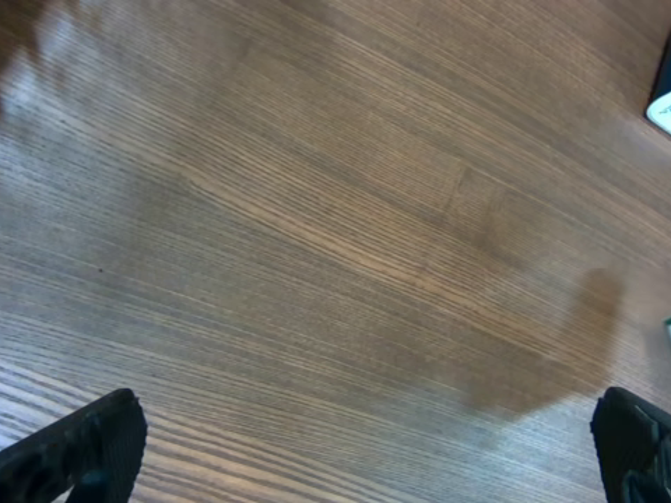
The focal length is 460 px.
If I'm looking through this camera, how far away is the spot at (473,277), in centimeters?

31.5

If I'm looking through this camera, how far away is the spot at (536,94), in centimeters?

33.6

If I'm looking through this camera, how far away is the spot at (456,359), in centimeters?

31.0

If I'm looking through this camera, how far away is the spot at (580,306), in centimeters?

33.9

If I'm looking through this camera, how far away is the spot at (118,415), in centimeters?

9.0

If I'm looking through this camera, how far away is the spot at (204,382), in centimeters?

26.9

